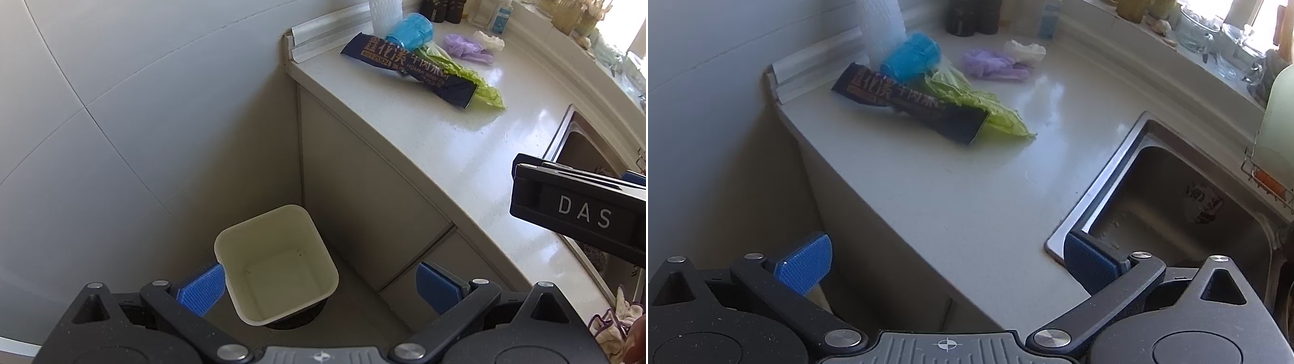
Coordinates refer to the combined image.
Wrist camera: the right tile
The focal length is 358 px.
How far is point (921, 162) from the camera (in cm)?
46.9
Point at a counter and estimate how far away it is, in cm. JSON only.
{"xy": [971, 200], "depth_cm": 43.6}
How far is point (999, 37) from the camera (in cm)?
73.9
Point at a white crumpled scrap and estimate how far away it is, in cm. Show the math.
Position in the image: (1024, 51)
Edges: (1004, 46), (1043, 58)
Apparent size = √((1043 − 1004)² + (58 − 46)²) = 41 px
Actual size ≈ 7.7 cm
Depth = focal length × actual size ÷ apparent size = 358 × 7.7 ÷ 41 = 67.2 cm
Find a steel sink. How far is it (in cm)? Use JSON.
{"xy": [1181, 206], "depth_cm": 59.0}
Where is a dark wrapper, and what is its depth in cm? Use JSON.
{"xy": [909, 103], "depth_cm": 49.1}
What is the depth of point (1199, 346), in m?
0.046
